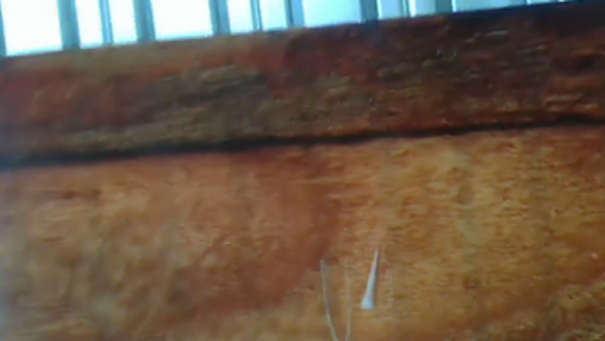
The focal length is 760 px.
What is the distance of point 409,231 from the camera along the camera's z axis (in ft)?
1.34

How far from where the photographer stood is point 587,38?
0.39 meters

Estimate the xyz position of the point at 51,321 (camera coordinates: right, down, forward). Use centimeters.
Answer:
(-13.4, 8.1, 43.6)

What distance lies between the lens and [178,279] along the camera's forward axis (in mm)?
427

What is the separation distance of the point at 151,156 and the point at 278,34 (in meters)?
0.10

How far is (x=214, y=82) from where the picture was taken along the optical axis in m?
0.42

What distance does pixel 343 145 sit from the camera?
0.41 meters

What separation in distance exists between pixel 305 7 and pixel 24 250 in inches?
7.87

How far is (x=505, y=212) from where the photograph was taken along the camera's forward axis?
40.3 cm

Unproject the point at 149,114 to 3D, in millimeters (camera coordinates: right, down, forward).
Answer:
(-81, -30, 426)

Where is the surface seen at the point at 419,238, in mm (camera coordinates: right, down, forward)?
(63, 37, 409)

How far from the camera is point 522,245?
1.319 ft

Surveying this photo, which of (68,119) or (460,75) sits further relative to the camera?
(68,119)

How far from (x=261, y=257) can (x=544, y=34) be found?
0.636 feet

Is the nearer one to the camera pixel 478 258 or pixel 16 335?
pixel 478 258

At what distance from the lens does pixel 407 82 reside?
1.335 feet

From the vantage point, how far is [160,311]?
0.43m

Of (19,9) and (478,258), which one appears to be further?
(19,9)

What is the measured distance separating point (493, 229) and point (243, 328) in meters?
0.15

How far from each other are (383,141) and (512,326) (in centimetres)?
12.2
